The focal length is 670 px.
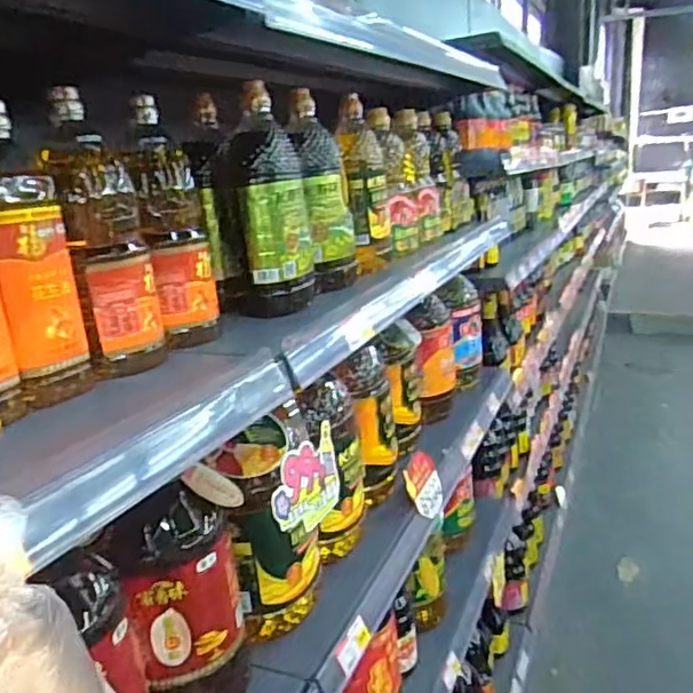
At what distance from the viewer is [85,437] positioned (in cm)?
56.1

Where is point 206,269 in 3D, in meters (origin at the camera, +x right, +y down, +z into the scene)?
(-0.160, -0.088, 0.760)

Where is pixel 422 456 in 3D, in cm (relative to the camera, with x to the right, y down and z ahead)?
(13.9, 20.2, 122.3)

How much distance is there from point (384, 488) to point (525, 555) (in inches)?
50.32

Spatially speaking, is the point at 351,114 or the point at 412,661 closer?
the point at 351,114

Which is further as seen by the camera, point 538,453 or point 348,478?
point 538,453

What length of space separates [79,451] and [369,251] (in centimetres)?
67.6

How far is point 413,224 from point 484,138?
57.4cm

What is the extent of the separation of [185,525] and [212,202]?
430 mm

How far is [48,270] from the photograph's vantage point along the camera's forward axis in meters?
0.574

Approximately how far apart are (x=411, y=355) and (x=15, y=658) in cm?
107.0

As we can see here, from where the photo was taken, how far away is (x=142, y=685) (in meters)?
0.640

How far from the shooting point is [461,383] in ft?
5.523

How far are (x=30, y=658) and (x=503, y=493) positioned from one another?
77.35 inches

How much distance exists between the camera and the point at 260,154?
823 mm

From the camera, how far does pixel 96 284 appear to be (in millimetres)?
639

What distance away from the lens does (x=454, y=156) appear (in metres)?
1.666

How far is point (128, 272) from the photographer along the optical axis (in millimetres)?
653

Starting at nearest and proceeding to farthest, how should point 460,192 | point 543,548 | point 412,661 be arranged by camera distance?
point 412,661 → point 460,192 → point 543,548

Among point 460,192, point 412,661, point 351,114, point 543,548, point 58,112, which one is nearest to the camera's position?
point 58,112

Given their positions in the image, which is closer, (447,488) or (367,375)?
(367,375)

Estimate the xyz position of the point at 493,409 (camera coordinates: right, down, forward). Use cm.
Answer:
(36.7, 15.9, 166.8)

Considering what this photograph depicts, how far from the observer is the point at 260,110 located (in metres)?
0.850
